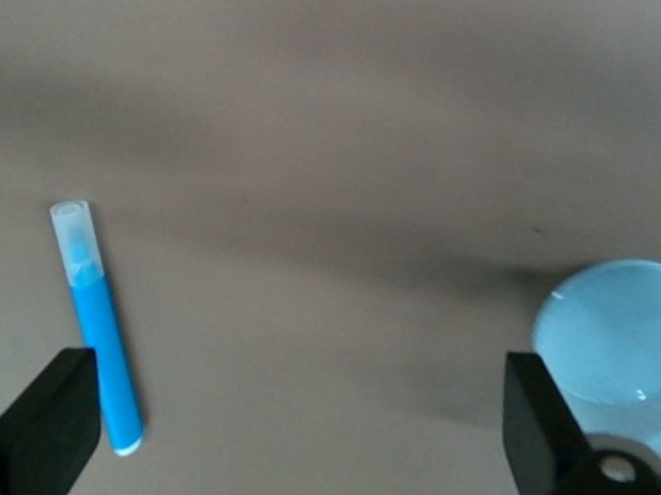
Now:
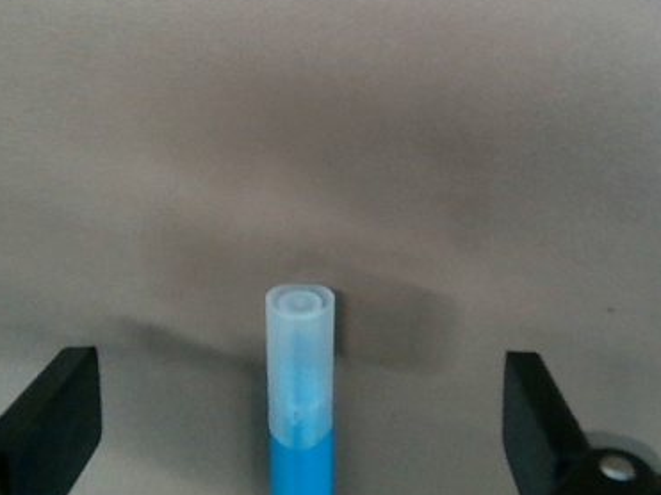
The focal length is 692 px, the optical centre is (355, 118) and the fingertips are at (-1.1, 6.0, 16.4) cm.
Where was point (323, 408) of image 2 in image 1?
[93, 264]
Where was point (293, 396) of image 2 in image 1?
[73, 259]
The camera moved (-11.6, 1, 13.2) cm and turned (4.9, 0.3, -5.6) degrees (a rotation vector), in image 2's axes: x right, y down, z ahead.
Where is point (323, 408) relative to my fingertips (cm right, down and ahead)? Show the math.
Match in image 1: (93, 264)
Lens distortion: small
Without the rotation = (93, 264) rotated by (-4.9, -0.3, 5.6) degrees = (67, 300)
Disparity in x = 67 − 323 = -256 px
Pixels from centre = 67 − 355 = -288 px
Depth = (focal length × move right − pixels from centre × move ahead) / disparity = (692 × (-11.6) − (-288) × 13.2) / (-256) = (-8027.2 − (-3801.6)) / (-256) = -4225.6 / (-256) = 16.5 cm
Right of the camera = (x − centre x) × depth / focal length = (323 − 355) × 16.5 / 692 = -0.8 cm
Down from the camera = (y − centre y) × depth / focal length = (408 − 118) × 16.5 / 692 = 6.9 cm
From the fingertips = (right, down, depth) − fingertips = (-0.8, 6.9, 16.5) − (-1.1, 6.0, 16.4) = (0.3, 0.9, 0.1) cm
If I closed now, would that point be between the fingertips? maybe
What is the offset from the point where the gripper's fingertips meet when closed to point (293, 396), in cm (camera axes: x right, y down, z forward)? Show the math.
Match in image 1: (73, 259)
Lens distortion: small
Without the rotation = (73, 259) rotated by (-4.9, -0.3, 5.6) degrees = (48, 293)
Disparity in x = 48 − 293 = -245 px
Pixels from centre = 48 − 355 = -307 px
Depth = (focal length × move right − pixels from centre × move ahead) / disparity = (692 × (-11.6) − (-307) × 13.2) / (-245) = (-8027.2 − (-4052.4)) / (-245) = -3974.8 / (-245) = 16.2 cm
Right of the camera = (x − centre x) × depth / focal length = (293 − 355) × 16.2 / 692 = -1.5 cm
Down from the camera = (y − centre y) × depth / focal length = (396 − 118) × 16.2 / 692 = 6.5 cm
From the fingertips = (right, down, depth) − fingertips = (-1.5, 6.5, 16.2) − (-1.1, 6.0, 16.4) = (-0.4, 0.5, -0.2) cm
If I closed now, would that point be between the fingertips? yes
